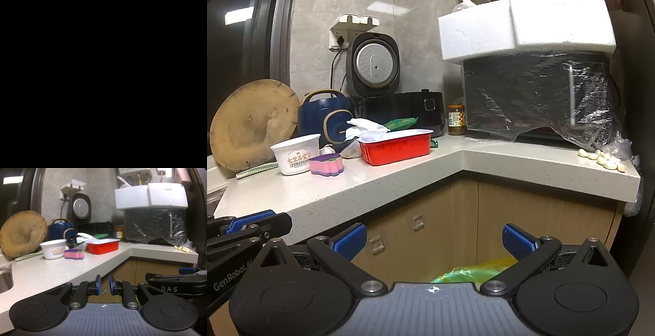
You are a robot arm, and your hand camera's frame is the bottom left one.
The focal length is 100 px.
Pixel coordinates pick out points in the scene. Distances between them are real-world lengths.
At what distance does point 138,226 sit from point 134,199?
20.2 centimetres

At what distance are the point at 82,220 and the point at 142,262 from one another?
656 millimetres

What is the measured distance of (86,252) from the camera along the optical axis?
1.684 ft

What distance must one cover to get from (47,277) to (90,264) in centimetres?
15.5

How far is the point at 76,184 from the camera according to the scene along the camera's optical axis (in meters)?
0.828

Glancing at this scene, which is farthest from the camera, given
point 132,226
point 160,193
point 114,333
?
point 132,226

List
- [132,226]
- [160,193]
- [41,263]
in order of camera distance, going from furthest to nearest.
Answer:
1. [132,226]
2. [160,193]
3. [41,263]

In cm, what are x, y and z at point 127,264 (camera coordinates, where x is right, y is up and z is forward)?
(14.7, -7.0, 58.0)

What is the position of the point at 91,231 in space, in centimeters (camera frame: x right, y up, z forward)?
(-8.8, 15.8, 68.6)

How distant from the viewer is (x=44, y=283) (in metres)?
0.209

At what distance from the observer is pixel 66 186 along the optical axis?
645 millimetres

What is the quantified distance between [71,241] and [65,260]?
250 mm

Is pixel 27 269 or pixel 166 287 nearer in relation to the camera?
pixel 166 287

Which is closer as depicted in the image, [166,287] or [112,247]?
[166,287]

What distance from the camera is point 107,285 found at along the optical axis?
411 mm

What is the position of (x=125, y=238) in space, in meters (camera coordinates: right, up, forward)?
(0.200, 0.135, 0.861)

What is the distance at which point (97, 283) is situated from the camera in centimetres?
10.2

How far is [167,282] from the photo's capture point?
0.323 feet

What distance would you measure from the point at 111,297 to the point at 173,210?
0.655 meters

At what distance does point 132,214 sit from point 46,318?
0.735 m

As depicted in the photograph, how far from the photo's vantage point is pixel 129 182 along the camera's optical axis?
84.7 centimetres

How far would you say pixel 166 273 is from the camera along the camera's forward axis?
1.545 ft

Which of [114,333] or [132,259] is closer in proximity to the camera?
[114,333]
